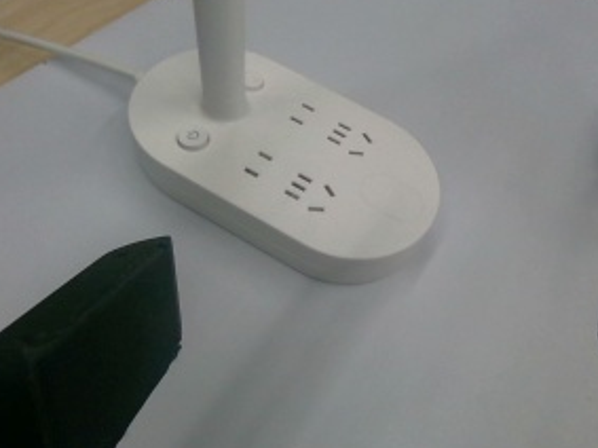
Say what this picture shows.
A white, rounded base with power outlets, buttons and an upright post sits on a pale surface, with a dark gripper finger in the foreground.
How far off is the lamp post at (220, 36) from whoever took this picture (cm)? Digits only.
21.0
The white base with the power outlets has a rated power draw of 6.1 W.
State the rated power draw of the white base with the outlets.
The white base has a rated power draw of 6.1 W.
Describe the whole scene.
A white base with rounded ends rests on a pale surface, with slotted power outlets and round buttons on its top and a post rising from it. A white cable runs from the base toward the upper left, where a patch of wood-coloured surface shows. A dark, angular gripper finger reaches in from the lower left.
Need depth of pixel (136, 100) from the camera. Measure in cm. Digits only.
25.7
